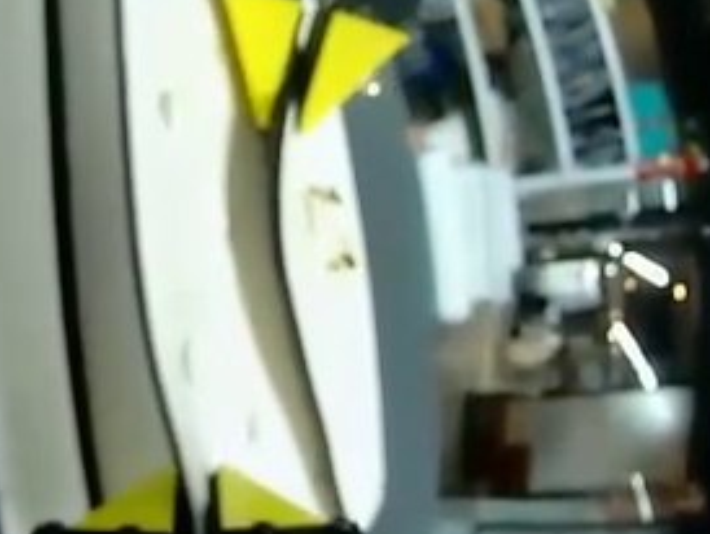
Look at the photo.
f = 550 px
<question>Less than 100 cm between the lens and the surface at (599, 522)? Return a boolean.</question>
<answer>false</answer>
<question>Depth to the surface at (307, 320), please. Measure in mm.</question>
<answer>Maybe 150 mm.</answer>
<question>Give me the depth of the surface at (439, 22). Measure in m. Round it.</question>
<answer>Its depth is about 2.79 m.</answer>
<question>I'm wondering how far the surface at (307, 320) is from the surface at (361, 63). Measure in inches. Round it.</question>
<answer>approx 3 in</answer>
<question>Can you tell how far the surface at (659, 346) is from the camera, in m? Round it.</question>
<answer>About 4.26 m from the camera.</answer>
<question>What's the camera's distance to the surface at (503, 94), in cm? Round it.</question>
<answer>Close to 277 cm.</answer>
